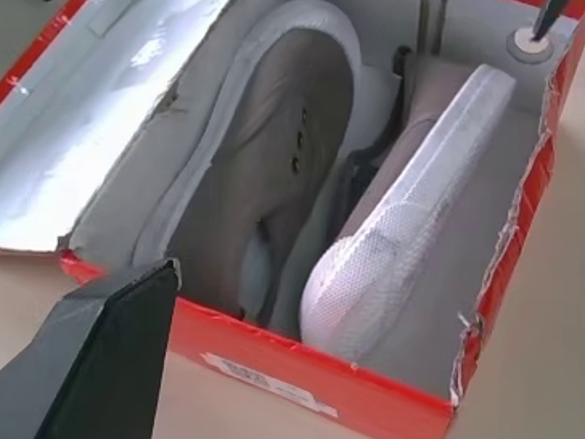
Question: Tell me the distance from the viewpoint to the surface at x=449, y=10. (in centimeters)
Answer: 27.5 centimeters

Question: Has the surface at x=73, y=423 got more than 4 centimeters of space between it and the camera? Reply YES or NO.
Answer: YES

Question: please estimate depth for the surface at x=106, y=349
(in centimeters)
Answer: 7.6 centimeters

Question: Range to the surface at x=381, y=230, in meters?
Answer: 0.216 meters

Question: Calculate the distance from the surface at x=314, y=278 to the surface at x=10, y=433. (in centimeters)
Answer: 16.3 centimeters

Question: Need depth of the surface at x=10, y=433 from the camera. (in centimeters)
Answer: 6.3 centimeters

